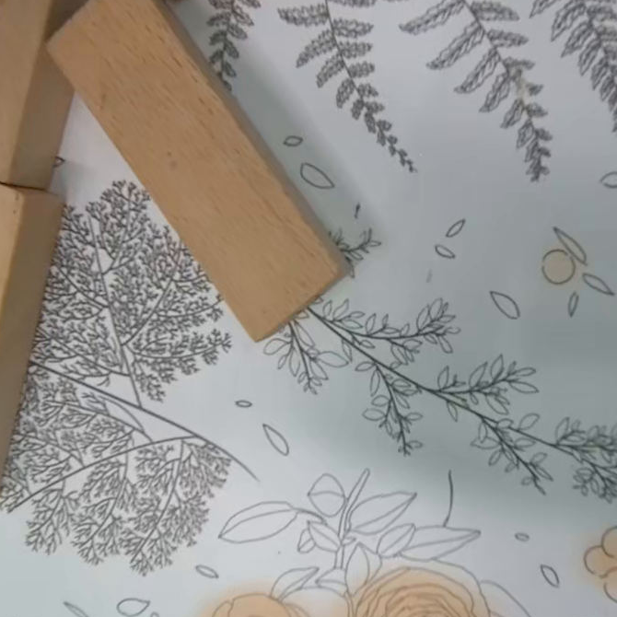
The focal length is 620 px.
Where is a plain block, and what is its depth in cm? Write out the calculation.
Position in the image: (177, 125)
Endpoints: (90, 2), (304, 307)
Span in the image = sqrt((304 - 90)^2 + (307 - 2)^2) = 373 px
Real span: about 7.6 cm
Depth = focal length * real span / span in the image = 620 * 7.6 / 373 = 12.6 cm
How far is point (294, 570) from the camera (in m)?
0.15
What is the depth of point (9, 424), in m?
0.15
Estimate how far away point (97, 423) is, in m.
0.16
